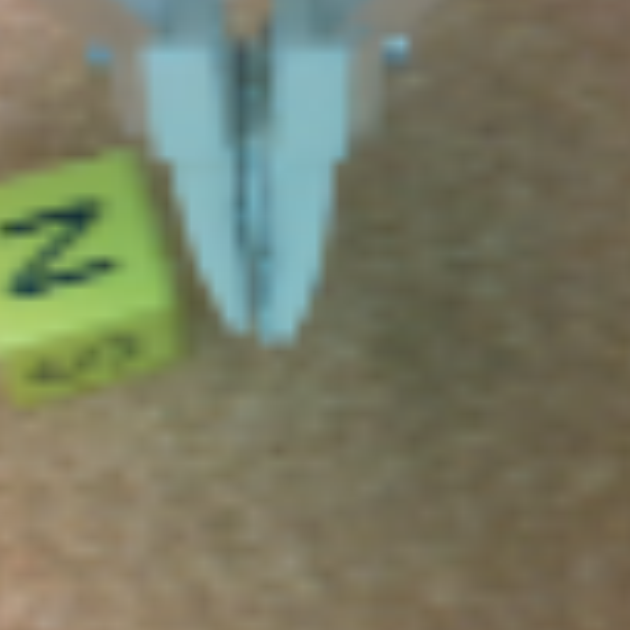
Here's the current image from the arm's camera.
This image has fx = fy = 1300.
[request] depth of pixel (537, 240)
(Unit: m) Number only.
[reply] 0.284
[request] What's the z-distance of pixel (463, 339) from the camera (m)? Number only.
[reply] 0.275
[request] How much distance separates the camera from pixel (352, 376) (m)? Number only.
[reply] 0.271
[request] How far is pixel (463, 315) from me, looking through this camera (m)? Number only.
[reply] 0.277
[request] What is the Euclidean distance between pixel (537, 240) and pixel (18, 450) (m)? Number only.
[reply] 0.119
